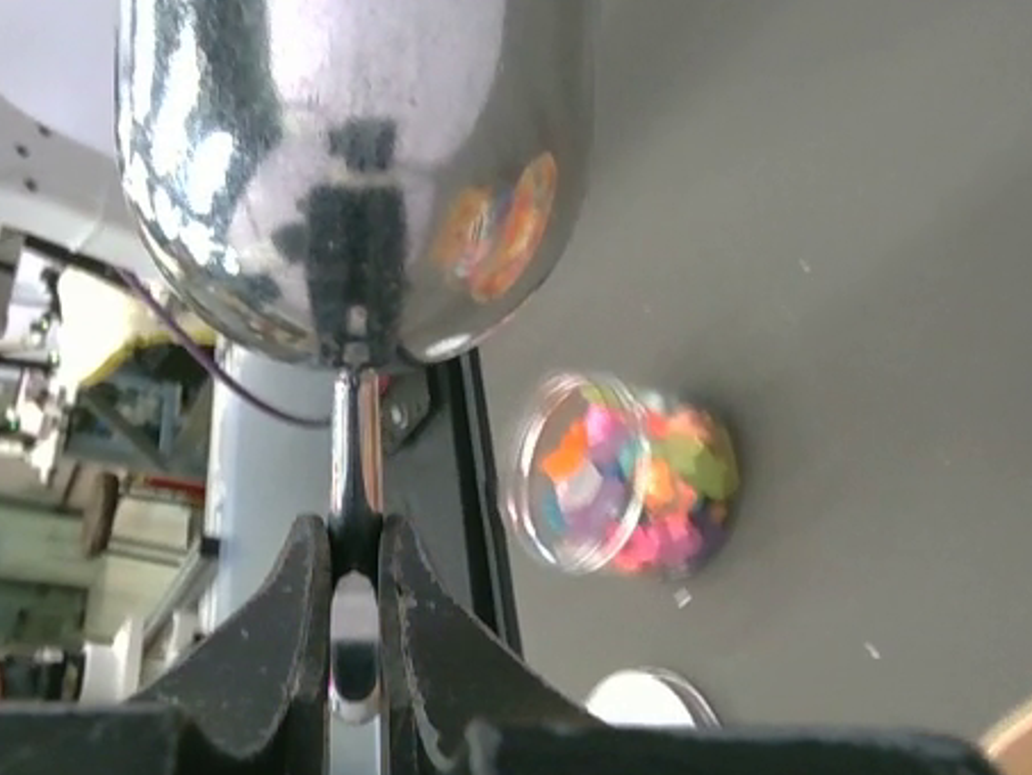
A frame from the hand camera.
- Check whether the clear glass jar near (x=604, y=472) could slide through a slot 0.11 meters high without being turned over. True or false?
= true
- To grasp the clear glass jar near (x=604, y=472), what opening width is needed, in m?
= 0.100
